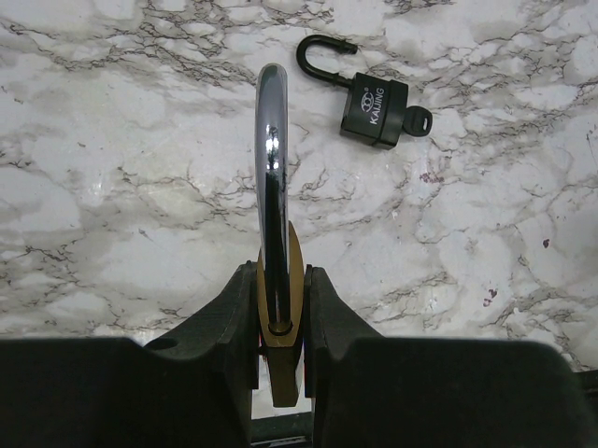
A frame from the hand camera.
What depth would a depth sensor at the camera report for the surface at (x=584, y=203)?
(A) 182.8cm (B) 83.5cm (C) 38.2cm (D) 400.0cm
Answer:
(C) 38.2cm
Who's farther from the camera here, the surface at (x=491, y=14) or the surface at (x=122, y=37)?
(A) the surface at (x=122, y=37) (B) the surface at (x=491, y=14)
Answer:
(B) the surface at (x=491, y=14)
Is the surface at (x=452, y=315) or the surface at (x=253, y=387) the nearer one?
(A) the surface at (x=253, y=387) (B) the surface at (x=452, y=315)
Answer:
(A) the surface at (x=253, y=387)
